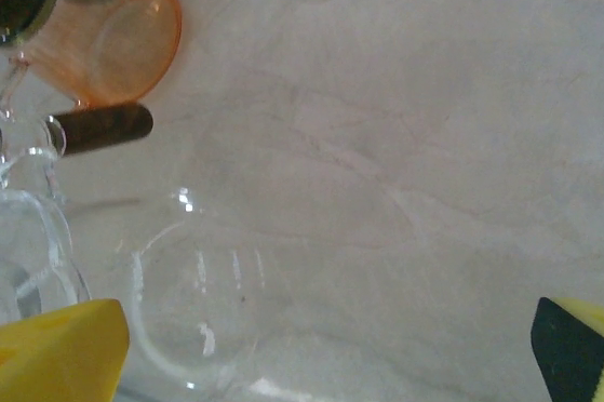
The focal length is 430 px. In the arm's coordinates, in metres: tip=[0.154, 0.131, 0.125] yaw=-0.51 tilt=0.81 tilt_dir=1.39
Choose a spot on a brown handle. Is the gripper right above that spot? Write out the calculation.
Brown handle: at (102, 129)
Going straight down, the gripper lands at: (410, 302)
Error right in the image ≈ -0.136 m
Error up in the image ≈ 0.083 m
Image right, in the arm's axes = (cos(yaw), sin(yaw)) = (cos(-0.51), sin(-0.51)) = (0.873, -0.488)
Image up, in the arm's axes = (-sin(yaw), cos(yaw)) = (0.488, 0.873)
Move = error right · image right + error up · image up = -0.136 · (0.873, -0.488) + 0.083 · (0.488, 0.873) = (-0.078, 0.139) m
Target = tip + move = (0.154, 0.131) + (-0.078, 0.139) = (0.076, 0.270) m
Length of the move = √((-0.078)² + 0.139²) = 0.159 m
Lined up (within 0.02 m)? 0.159 ≥ 0.02, so no
